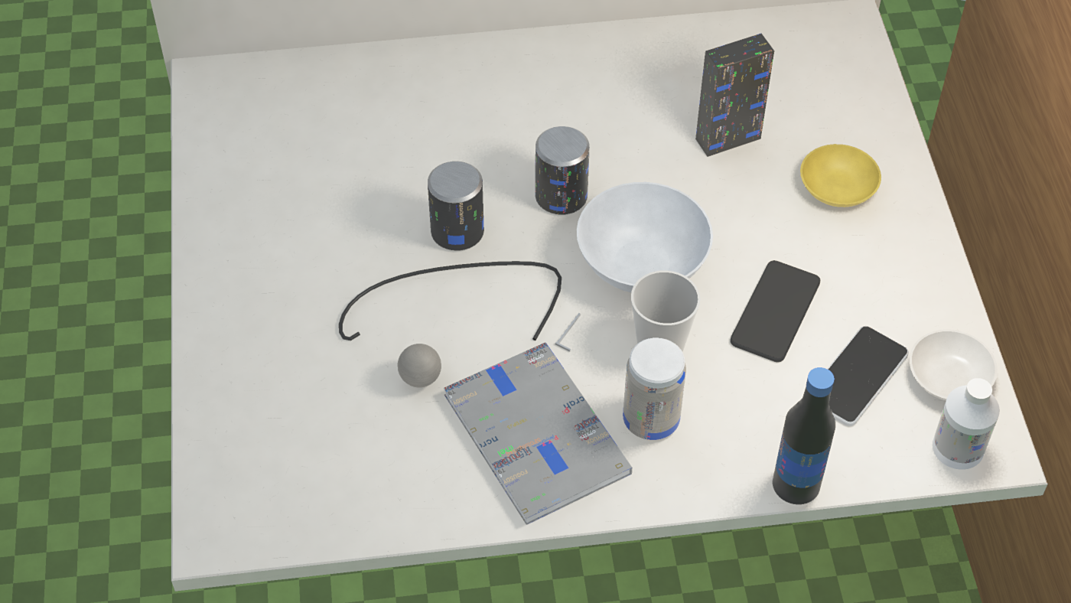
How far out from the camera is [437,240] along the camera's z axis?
2402mm

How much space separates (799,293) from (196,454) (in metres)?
0.823

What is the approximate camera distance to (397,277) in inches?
93.35

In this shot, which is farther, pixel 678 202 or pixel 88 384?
pixel 88 384

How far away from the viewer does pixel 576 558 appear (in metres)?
3.042

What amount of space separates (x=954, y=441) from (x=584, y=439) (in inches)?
17.99

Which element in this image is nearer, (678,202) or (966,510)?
(678,202)

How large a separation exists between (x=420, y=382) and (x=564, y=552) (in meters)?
0.901

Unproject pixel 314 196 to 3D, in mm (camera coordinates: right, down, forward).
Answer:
(-313, -149, 2466)

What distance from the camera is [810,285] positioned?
2.361 metres

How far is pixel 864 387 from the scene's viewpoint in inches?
88.96

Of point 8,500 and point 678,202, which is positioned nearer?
point 678,202

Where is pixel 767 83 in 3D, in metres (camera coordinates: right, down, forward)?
(0.325, -0.304, 2.442)

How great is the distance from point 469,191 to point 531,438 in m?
0.353

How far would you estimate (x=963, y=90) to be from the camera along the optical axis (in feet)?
9.277

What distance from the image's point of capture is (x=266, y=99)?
8.464 ft

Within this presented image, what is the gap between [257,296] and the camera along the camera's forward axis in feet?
7.734
